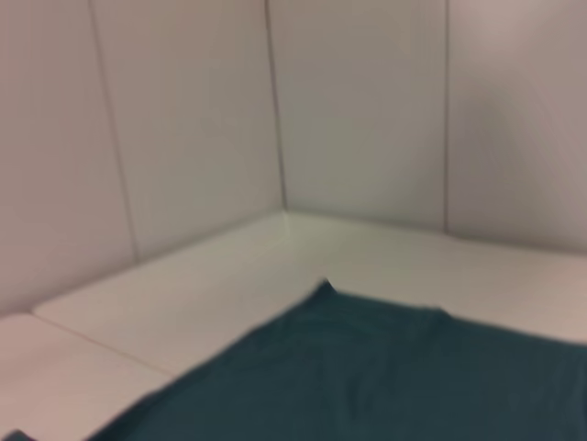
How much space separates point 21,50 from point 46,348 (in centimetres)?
41.7

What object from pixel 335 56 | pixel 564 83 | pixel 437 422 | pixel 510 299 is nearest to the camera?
pixel 437 422

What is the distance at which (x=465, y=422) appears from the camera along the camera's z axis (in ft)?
1.61

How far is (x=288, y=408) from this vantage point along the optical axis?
0.53 m

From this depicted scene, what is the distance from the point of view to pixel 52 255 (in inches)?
34.28

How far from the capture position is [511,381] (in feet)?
1.77

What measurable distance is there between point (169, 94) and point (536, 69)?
1.974 ft

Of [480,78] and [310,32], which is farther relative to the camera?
[310,32]

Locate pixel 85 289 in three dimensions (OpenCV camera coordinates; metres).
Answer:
(-0.320, 0.101, 0.840)

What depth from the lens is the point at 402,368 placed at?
572 mm

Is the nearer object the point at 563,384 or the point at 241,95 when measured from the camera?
the point at 563,384

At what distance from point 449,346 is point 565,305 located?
0.18 metres

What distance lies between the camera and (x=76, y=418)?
541mm

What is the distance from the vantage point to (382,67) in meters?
0.99

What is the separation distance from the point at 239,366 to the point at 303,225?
484mm

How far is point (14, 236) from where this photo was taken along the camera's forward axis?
0.82m

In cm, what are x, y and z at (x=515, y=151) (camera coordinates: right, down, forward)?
(34.6, -11.4, 89.4)

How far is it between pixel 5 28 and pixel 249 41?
0.46 meters

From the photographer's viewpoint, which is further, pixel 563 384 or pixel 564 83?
pixel 564 83

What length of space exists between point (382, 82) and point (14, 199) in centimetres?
62.9

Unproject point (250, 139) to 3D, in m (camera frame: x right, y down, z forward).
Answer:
(-0.099, -0.172, 1.149)

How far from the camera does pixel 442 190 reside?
99.3cm

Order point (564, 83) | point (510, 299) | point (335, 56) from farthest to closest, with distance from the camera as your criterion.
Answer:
point (335, 56)
point (564, 83)
point (510, 299)
